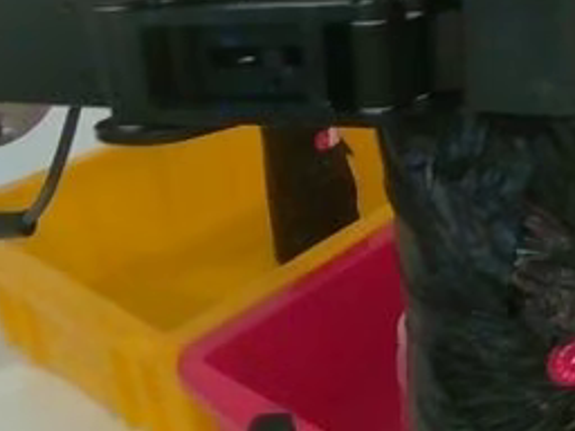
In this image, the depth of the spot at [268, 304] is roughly 34 centimeters.
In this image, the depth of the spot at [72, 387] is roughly 42 centimeters.
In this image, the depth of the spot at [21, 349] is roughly 45 centimeters.
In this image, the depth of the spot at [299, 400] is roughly 35 centimeters.
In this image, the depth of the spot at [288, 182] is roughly 43 centimeters.
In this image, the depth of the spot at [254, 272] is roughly 48 centimeters.
